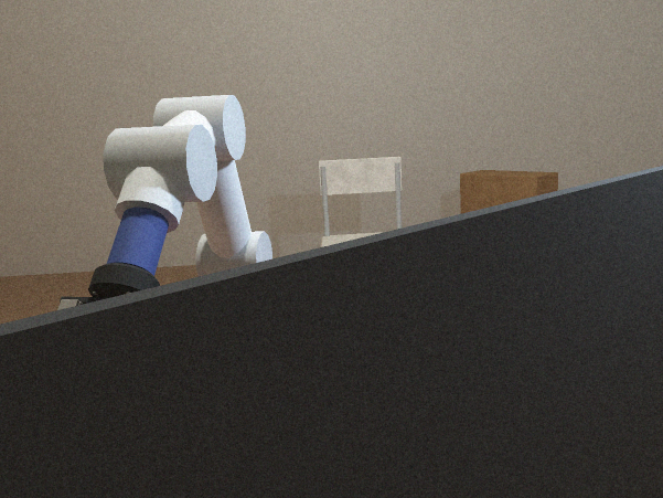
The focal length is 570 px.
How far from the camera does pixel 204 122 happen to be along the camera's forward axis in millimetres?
704

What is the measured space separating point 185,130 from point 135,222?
0.110 m

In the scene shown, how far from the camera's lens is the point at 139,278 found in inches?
21.47

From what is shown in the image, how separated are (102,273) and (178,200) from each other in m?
0.111

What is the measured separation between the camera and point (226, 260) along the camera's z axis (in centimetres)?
83.7

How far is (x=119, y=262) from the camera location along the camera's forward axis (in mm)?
554

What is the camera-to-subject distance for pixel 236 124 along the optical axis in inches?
29.82

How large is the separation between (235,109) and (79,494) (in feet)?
1.787

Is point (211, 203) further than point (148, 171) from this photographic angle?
Yes

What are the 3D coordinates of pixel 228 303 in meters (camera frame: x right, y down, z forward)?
(-0.063, 0.033, 0.354)

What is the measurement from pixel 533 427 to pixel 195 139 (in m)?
0.494

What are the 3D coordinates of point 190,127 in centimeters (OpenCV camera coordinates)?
(-15.0, -12.9, 60.9)

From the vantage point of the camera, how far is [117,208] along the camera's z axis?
59.5 centimetres

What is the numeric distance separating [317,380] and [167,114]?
455mm

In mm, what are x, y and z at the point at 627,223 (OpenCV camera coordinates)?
(394, -34, 738)

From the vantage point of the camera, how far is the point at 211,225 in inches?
31.83

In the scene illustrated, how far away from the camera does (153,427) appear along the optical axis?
33.2 centimetres

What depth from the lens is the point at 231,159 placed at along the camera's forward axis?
2.455 ft

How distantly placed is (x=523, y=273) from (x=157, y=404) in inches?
15.51
